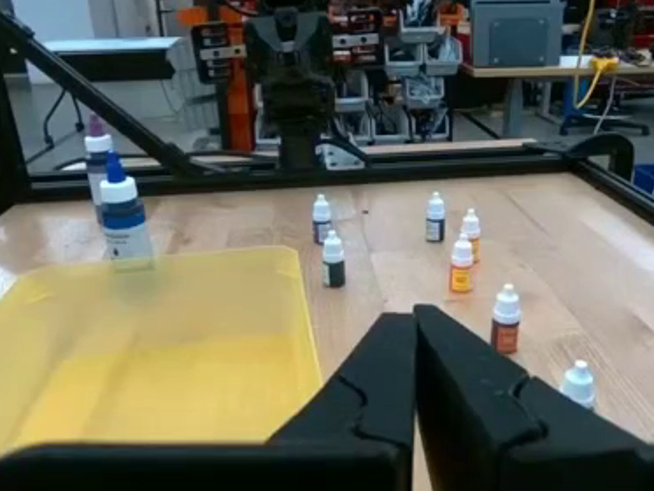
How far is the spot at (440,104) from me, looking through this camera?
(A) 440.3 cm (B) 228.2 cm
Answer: B
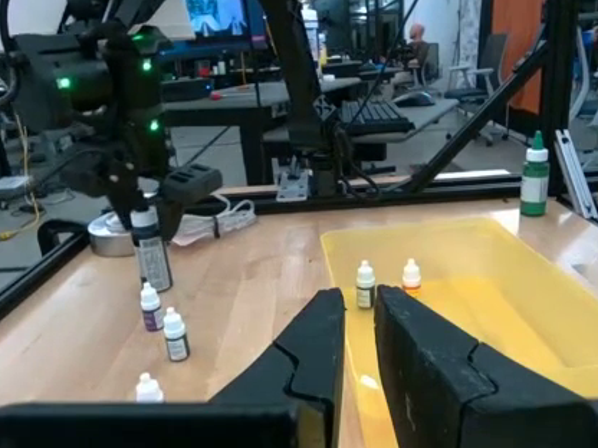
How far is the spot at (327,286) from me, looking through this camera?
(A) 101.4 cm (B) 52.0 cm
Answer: B
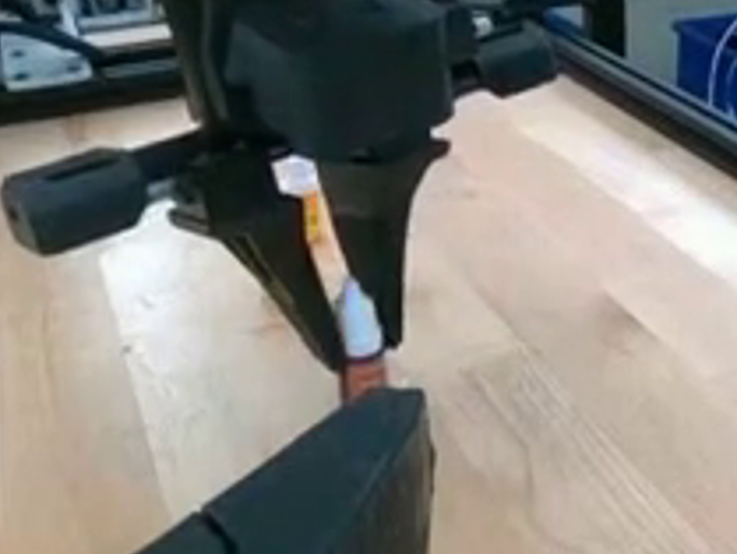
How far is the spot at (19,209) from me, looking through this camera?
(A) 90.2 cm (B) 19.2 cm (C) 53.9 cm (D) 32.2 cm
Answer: D
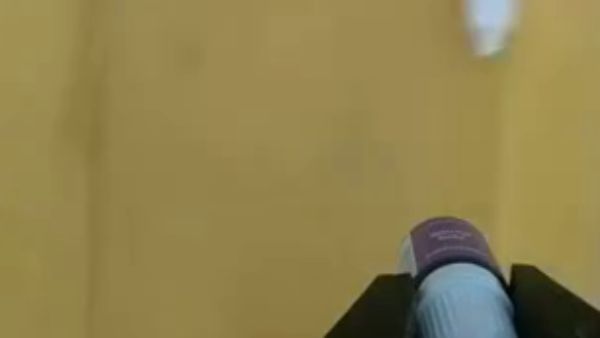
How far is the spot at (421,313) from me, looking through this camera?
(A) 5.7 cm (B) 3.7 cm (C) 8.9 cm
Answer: C
